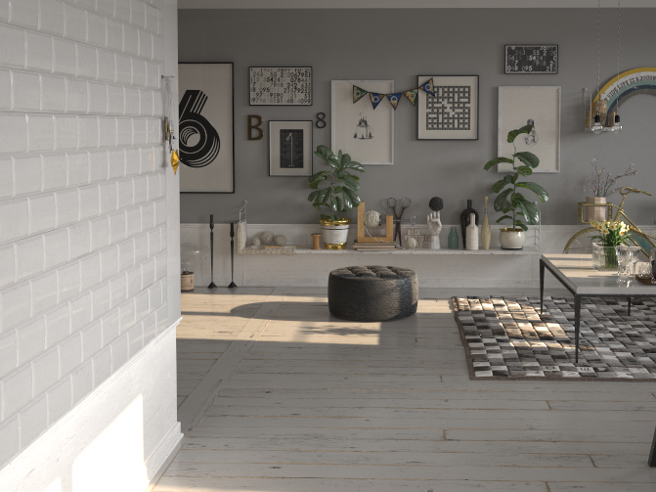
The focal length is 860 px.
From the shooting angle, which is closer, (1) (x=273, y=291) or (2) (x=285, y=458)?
(2) (x=285, y=458)

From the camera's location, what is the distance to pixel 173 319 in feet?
13.6

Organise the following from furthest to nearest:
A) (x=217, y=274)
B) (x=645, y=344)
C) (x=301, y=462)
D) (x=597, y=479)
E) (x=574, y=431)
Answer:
(x=217, y=274) > (x=645, y=344) > (x=574, y=431) > (x=301, y=462) > (x=597, y=479)

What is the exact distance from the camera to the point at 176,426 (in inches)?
169

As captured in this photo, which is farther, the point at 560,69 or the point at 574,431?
the point at 560,69

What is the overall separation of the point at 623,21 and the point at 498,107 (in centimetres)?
140

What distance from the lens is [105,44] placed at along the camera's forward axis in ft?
10.3

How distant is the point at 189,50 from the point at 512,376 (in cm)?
460

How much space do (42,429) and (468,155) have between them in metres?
5.92

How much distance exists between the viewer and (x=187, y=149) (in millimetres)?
8234

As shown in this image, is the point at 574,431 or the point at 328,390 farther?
the point at 328,390

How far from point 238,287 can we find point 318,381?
3200 millimetres

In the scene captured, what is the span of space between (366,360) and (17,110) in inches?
142

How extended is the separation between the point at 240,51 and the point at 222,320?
8.78 feet

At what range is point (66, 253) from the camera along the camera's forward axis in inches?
112

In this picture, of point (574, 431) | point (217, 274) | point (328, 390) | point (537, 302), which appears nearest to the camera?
point (574, 431)

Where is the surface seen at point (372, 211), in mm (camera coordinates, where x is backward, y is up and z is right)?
(-7948, 316, 415)

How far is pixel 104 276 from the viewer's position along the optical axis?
3.19 metres

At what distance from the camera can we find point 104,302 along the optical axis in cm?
320

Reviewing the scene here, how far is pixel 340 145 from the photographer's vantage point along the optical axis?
8100mm

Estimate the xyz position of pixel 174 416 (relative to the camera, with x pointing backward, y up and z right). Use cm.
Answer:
(-430, -81, -74)

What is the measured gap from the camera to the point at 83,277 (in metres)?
2.99

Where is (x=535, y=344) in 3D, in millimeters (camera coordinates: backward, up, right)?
(-5932, -676, 1422)
